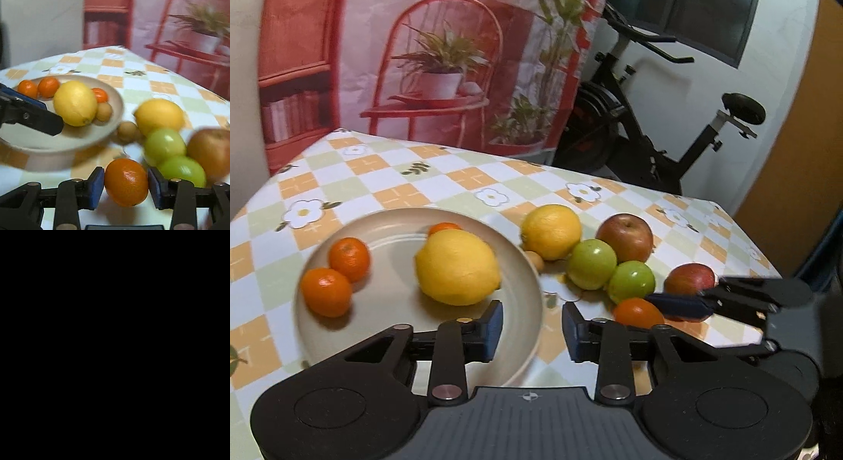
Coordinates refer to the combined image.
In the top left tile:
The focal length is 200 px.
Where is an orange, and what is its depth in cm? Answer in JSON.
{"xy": [126, 182], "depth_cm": 12.6}
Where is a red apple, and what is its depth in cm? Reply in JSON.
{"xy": [214, 150], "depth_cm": 18.0}
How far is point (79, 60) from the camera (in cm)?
47.7
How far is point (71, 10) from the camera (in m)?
0.975
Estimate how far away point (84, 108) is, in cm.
23.6
